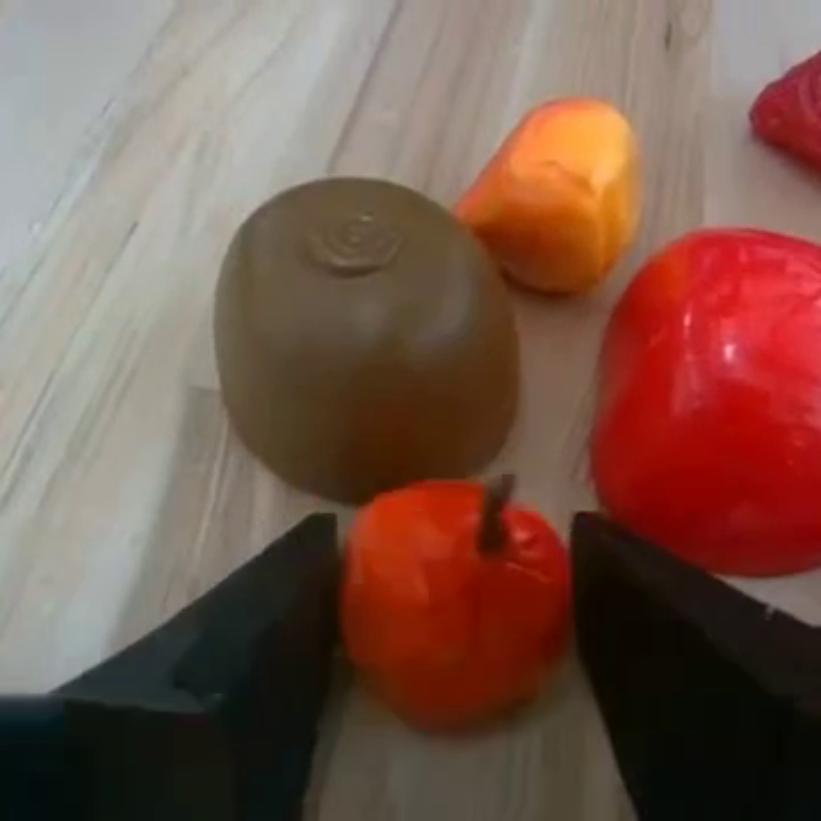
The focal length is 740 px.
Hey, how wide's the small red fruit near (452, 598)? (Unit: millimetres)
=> 29
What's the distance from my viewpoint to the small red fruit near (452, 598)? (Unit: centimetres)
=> 8.9
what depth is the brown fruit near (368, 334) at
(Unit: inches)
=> 3.8
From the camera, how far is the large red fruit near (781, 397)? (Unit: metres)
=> 0.097
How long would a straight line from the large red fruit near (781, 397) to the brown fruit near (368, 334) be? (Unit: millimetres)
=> 55
